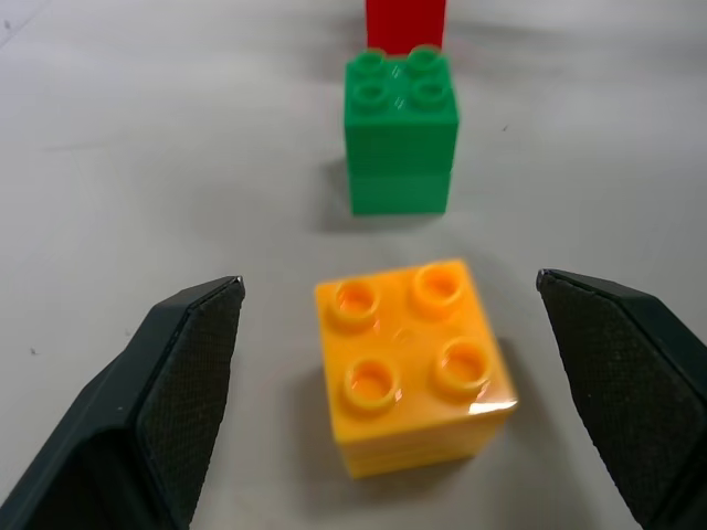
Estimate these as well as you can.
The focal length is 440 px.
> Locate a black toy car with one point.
Black toy car not found
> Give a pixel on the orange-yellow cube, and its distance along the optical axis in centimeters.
(415, 363), 8.3 centimetres
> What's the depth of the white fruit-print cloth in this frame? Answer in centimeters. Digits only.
Not in frame
